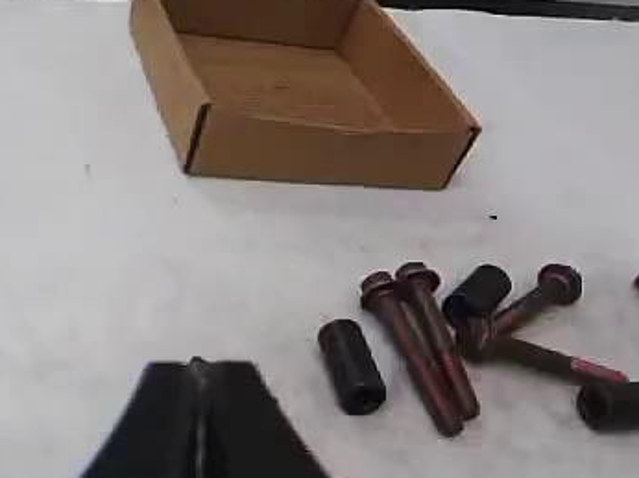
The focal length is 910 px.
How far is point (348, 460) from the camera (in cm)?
30.8
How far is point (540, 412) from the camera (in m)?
0.35
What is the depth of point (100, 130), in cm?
43.6
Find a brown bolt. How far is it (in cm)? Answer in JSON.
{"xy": [418, 279], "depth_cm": 37.8}
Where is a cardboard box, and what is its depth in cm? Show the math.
Position in the image: (279, 80)
Opposite edges: (144, 68), (451, 90)
Apparent size = √((451 - 144)² + (90 - 68)²) = 308 px
Real size ≈ 16.5 cm
Distance from the camera = focal length · real size / apparent size = 910 · 16.5 / 308 = 48.8 cm
